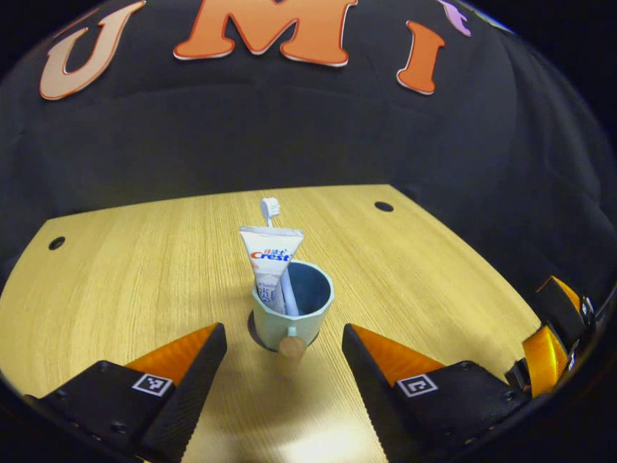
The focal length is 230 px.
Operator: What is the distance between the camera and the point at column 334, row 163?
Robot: ~524 millimetres.
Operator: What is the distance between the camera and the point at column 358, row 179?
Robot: ~587 millimetres.
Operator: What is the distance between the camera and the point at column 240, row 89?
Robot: ~330 millimetres.
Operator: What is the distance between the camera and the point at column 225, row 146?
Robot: ~403 millimetres.
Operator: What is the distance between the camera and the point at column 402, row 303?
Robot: ~332 millimetres.
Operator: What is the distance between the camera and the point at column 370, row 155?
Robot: ~543 millimetres.
